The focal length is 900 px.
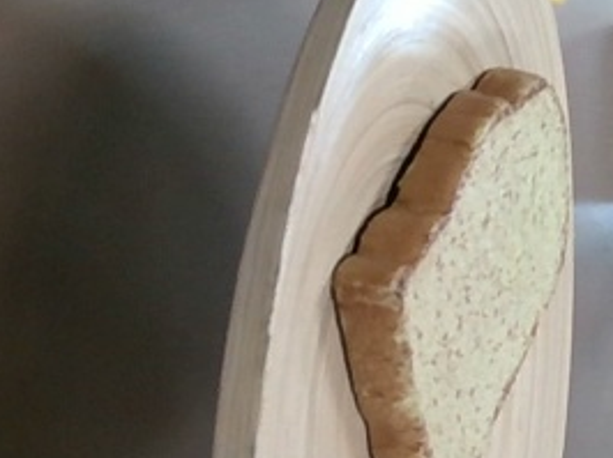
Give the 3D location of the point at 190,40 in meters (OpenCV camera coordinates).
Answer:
(-0.042, -0.067, 0.323)

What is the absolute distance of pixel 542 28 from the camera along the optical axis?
0.32 meters

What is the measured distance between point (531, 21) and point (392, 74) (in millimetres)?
95

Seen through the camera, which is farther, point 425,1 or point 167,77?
point 167,77

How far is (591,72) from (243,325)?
2.625 ft

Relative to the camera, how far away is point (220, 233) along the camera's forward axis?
1.112 feet

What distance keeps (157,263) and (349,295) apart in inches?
4.20

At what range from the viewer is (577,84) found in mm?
824

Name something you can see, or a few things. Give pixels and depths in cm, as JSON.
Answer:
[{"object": "bread", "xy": [480, 281], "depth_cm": 27.3}]

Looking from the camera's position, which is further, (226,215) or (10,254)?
(226,215)

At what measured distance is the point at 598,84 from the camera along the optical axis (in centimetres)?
89.1

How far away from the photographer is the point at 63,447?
26.7cm

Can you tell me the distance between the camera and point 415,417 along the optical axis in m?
0.24

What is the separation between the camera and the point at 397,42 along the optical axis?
23.4 cm

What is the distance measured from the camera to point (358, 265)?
22.4 centimetres

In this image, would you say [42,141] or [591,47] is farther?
[591,47]

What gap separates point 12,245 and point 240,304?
0.13 metres

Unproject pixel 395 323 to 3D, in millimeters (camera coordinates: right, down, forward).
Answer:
(22, 24, 222)
